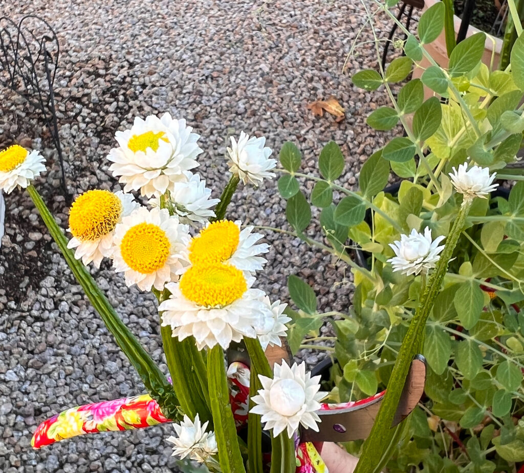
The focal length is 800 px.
Of the green flower stem at (113, 320) and the white daisy-like bloom at (214, 305), the one in front from the camera's view is the white daisy-like bloom.
For the yellow pollen disc at (213, 284) versus pixel (351, 206), the deeper object is pixel (351, 206).
Compared with pixel (223, 299), pixel (522, 248) is farther from the lens by 0.179m.
The Euclidean distance from the green flower stem at (113, 320) to the white daisy-like bloom at (214, 305) measures 0.062m.
In this image, the depth of pixel (468, 281) is roughly 0.372m.
